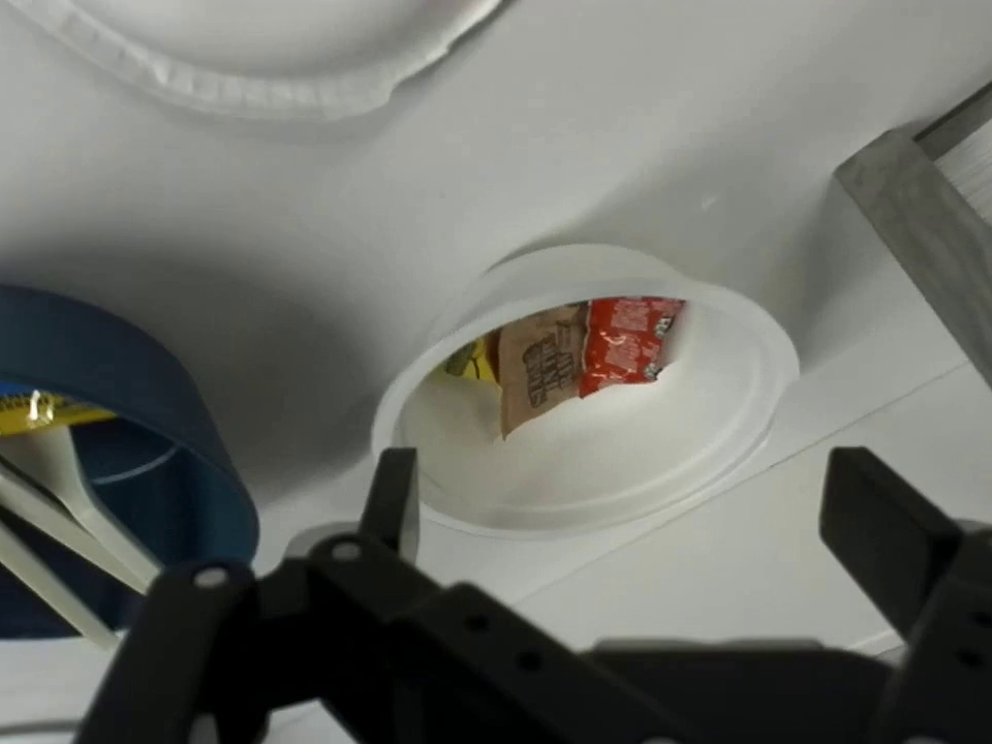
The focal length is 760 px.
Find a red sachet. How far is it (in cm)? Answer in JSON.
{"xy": [629, 344], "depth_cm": 30.2}
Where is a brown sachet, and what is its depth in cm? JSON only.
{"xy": [544, 371], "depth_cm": 31.1}
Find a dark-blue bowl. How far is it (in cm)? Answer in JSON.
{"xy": [118, 330], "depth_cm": 26.3}
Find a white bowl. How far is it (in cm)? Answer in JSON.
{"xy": [602, 456], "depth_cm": 34.0}
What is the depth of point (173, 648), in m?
0.093
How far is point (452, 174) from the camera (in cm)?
24.7
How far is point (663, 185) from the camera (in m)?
0.264
